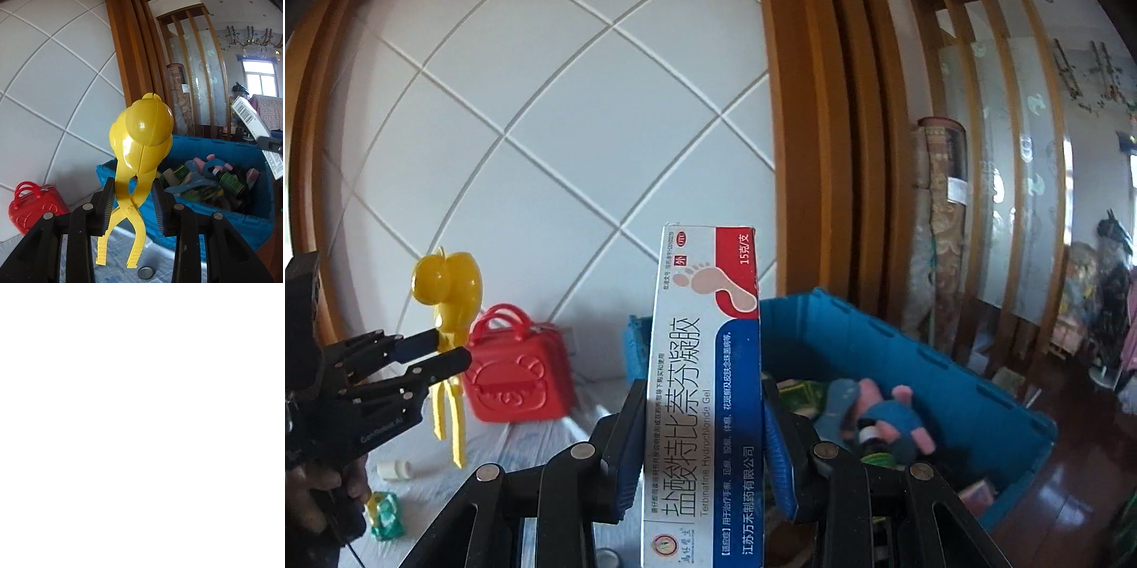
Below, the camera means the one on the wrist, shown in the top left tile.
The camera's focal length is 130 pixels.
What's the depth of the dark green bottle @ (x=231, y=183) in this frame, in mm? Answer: I'd say 338 mm.
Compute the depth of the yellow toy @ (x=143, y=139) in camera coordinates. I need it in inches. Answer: 3.9 in or so.
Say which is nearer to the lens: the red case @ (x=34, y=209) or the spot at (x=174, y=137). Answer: Should be the red case @ (x=34, y=209).
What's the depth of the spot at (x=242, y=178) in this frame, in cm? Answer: Approximately 37.6 cm.
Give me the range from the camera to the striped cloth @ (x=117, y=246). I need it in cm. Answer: Roughly 41.7 cm.
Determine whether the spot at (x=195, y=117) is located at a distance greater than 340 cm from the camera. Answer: No
